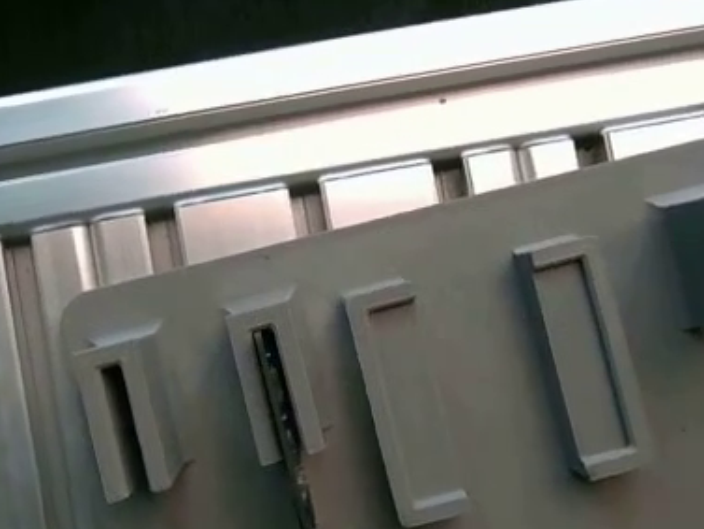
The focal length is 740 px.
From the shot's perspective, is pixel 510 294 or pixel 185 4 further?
pixel 185 4

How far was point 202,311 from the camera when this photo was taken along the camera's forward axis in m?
0.190

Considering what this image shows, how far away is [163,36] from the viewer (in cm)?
97.9

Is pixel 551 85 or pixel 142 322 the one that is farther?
pixel 551 85

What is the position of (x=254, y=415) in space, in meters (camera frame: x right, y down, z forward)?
(-0.022, 0.035, 0.170)

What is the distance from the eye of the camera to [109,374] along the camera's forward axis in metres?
0.170

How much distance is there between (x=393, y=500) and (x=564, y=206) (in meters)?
0.089

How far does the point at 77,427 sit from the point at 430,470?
93 mm

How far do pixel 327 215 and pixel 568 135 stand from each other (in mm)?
70

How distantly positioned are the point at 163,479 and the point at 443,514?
0.068 meters

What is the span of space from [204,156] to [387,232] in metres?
0.053

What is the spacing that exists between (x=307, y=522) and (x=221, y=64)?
119mm

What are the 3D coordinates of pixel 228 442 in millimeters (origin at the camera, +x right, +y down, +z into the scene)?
(-32, 46, 190)

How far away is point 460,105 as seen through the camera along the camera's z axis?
207mm

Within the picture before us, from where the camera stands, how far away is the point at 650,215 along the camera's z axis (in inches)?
8.03

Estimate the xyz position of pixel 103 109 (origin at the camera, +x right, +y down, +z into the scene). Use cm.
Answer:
(-6.7, -4.2, 19.3)

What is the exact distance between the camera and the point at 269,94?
19.8 centimetres

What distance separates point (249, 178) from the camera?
0.198m

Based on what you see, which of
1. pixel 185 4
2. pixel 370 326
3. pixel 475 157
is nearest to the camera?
pixel 370 326

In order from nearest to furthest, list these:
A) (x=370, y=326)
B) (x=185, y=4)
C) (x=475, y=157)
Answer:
(x=370, y=326), (x=475, y=157), (x=185, y=4)

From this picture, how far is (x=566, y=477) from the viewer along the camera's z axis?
0.199 meters

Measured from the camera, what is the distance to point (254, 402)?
170mm

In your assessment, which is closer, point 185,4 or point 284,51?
point 284,51
